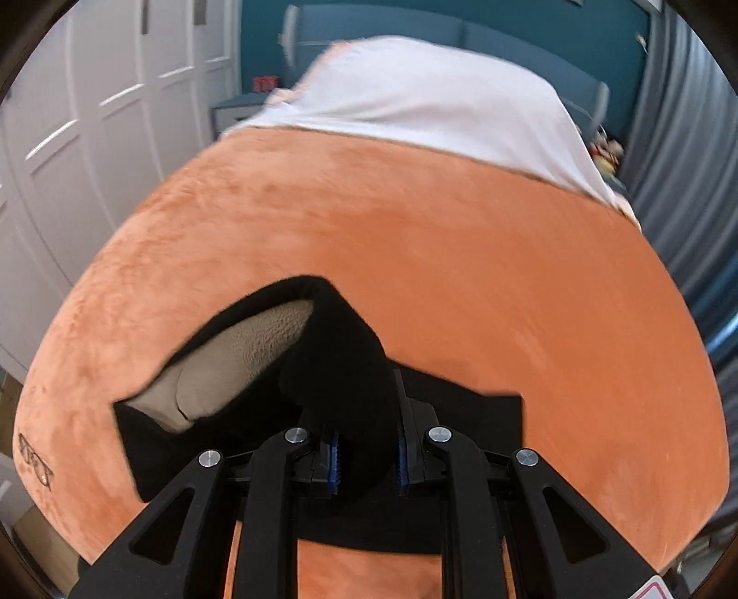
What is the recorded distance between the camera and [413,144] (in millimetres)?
794

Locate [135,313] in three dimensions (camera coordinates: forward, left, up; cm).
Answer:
(33.1, 36.4, -0.5)

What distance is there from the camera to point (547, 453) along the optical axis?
0.894 ft

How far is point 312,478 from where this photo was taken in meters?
0.065

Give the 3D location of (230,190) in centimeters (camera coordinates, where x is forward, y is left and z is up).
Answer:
(54.6, 31.6, 26.8)

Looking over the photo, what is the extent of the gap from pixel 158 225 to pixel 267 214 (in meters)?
0.250

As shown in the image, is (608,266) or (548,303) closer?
(548,303)

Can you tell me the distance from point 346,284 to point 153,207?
0.524 metres

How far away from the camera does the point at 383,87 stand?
30.02 inches

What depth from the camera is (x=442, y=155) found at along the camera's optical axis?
772 mm

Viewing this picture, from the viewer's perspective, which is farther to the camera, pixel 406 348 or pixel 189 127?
pixel 189 127

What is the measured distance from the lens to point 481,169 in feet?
2.479

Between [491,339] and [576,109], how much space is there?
1721 millimetres

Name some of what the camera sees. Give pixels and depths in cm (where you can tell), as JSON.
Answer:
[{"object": "white sheet", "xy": [438, 102], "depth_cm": 72.9}, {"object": "pants", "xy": [342, 369]}]

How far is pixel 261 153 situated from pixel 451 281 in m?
0.639

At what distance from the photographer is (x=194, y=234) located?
0.446m

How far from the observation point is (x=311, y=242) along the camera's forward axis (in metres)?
0.458

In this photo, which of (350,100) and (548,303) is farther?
(350,100)
